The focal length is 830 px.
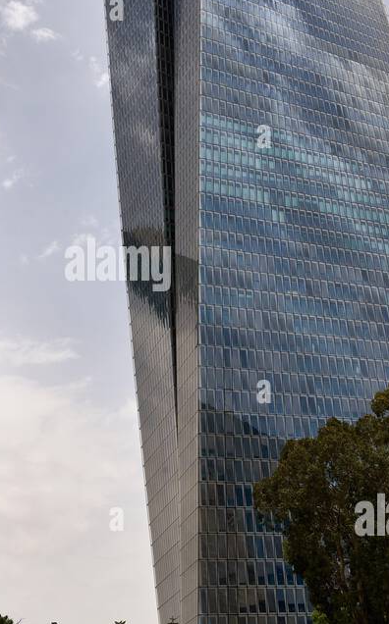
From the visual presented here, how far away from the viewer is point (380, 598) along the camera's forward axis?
50004mm

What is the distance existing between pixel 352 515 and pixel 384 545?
2517 mm

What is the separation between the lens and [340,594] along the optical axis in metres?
51.7

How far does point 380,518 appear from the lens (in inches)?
1968

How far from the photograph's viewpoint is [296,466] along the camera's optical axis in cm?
5388

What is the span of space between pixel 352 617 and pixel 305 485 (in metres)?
8.15

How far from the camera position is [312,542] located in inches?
2075

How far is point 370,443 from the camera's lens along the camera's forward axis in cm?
5285

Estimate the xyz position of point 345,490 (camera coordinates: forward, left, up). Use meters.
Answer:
(51.69, -9.12, -10.91)

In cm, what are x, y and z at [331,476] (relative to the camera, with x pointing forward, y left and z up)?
(5266, -845, -1027)

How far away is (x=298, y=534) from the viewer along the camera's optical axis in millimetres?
53356

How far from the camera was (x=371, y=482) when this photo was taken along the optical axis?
5132 centimetres

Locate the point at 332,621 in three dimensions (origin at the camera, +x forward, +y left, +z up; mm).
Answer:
(52610, -8498, -19319)

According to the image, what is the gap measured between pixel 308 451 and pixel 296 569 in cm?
770

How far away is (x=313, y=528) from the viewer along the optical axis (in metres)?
52.7
